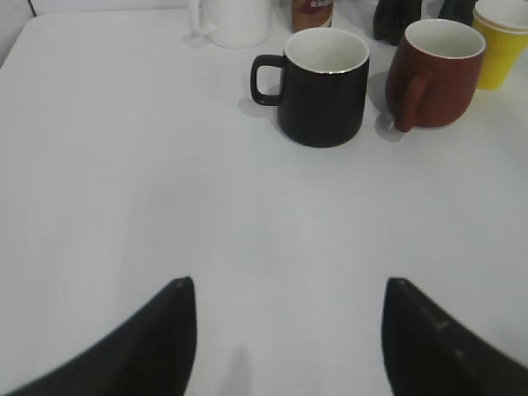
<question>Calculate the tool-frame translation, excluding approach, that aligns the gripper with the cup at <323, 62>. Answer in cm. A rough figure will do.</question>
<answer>4 to the right; 4 up</answer>
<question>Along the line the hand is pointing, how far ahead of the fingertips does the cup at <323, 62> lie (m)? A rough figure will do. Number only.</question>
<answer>0.36</answer>
